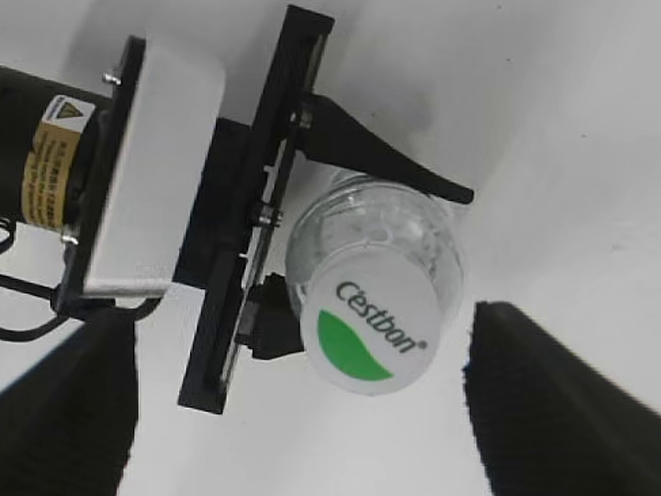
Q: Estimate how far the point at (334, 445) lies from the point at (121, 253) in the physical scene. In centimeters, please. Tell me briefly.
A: The real-world distance between the point at (121, 253) and the point at (334, 445) is approximately 21.0 centimeters.
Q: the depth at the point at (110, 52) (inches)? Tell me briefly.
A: In camera coordinates, the point at (110, 52) has a depth of 13.7 inches.
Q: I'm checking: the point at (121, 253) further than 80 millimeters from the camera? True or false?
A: True
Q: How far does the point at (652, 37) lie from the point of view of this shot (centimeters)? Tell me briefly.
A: Looking through the camera, the point at (652, 37) is about 32.0 centimeters away.
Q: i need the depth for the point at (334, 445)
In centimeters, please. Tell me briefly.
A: The range from the camera to the point at (334, 445) is 35.9 centimeters.
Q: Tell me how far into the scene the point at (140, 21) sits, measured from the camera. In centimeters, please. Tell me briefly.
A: Measured from the camera, the point at (140, 21) is 34.5 centimeters away.
